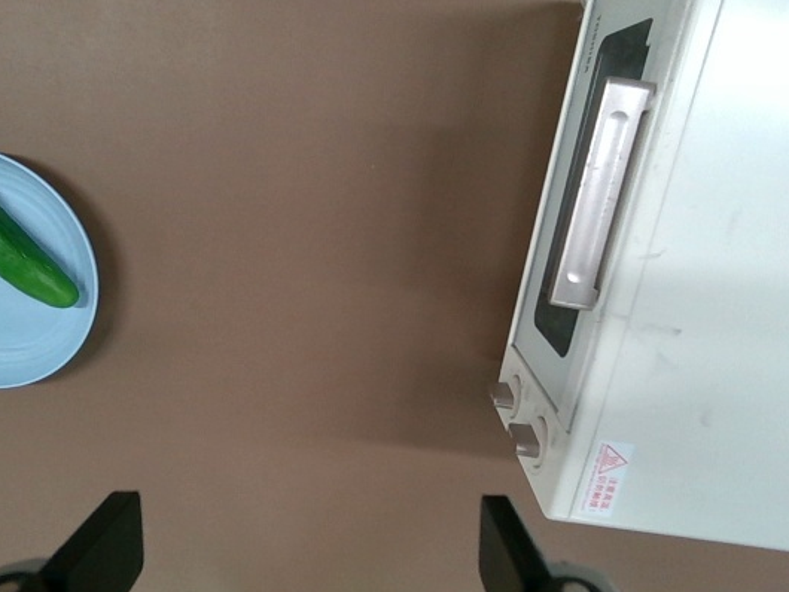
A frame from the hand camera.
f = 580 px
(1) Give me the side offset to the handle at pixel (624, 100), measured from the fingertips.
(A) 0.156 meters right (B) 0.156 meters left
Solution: (A) 0.156 meters right
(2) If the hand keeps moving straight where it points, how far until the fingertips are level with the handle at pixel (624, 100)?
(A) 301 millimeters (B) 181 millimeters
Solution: (B) 181 millimeters
